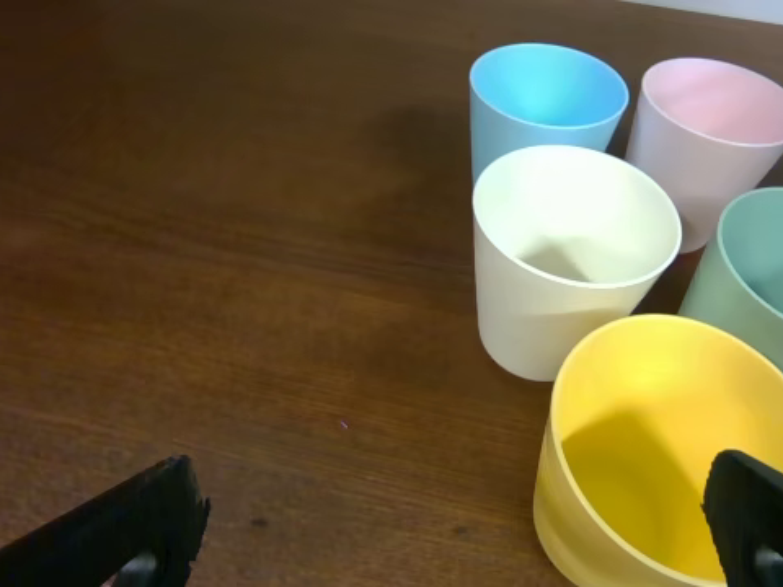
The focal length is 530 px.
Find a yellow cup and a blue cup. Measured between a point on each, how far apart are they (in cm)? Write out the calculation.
Yellow cup: pixel (671, 393), depth ≈ 18.4 cm
Blue cup: pixel (547, 92), depth ≈ 28.5 cm
Gap across the image ≈ 14.6 cm
Depth gap = 28.5 - 18.4 = 10.1 cm
Distance = √(gap across the image² + depth gap²) = √(14.6² + 10.1²) = 17.8 cm
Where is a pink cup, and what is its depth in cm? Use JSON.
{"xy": [710, 108], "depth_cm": 28.5}
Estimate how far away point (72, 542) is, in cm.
6.5
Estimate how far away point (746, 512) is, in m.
0.083
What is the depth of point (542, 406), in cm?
23.9
